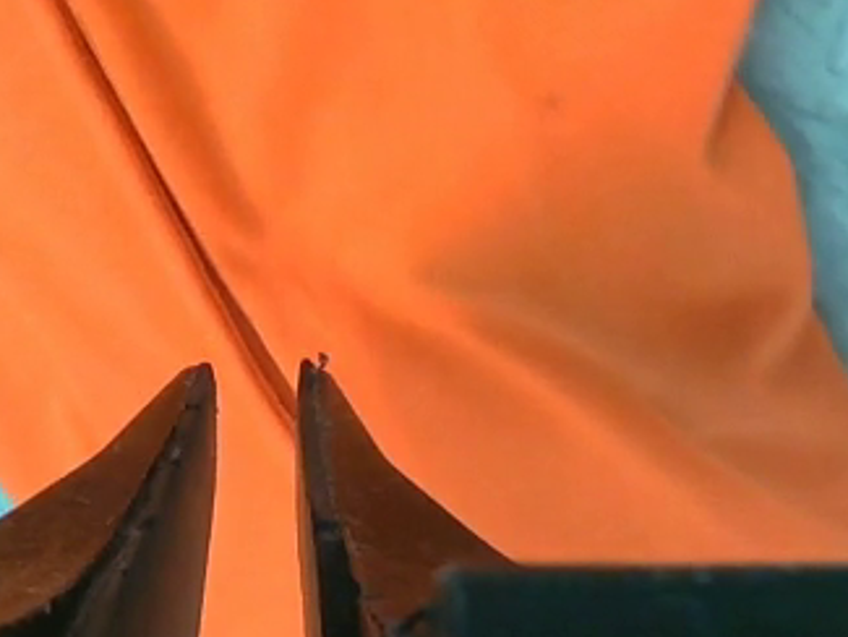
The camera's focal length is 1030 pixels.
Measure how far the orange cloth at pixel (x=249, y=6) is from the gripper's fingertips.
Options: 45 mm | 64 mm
64 mm
